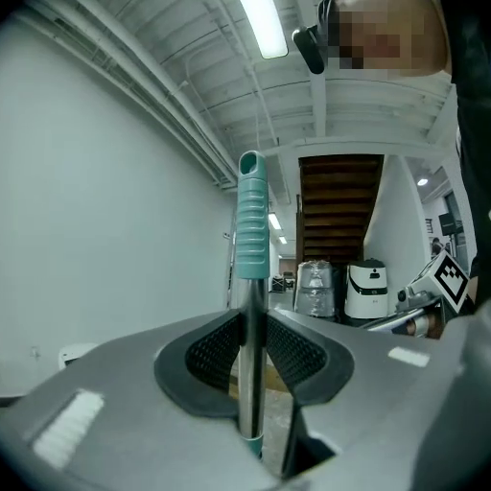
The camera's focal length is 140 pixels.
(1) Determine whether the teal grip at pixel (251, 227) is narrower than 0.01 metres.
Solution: No.
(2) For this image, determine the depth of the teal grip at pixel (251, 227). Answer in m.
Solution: 0.097 metres.
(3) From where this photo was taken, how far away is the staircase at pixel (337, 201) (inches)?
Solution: 84.3 inches.
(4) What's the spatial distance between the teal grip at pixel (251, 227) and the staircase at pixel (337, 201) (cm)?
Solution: 256.8 centimetres.
